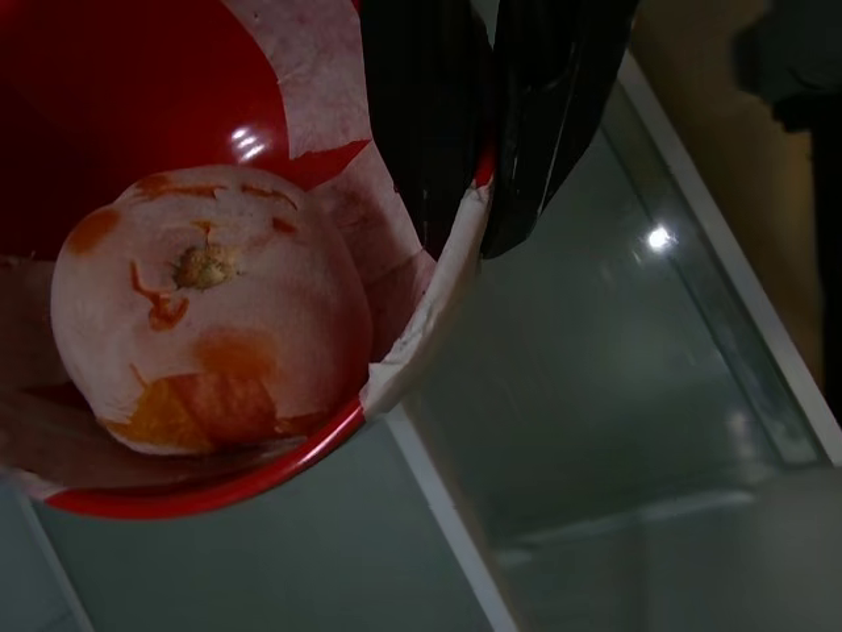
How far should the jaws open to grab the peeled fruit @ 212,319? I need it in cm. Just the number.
6.1
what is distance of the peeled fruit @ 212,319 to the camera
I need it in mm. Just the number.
97
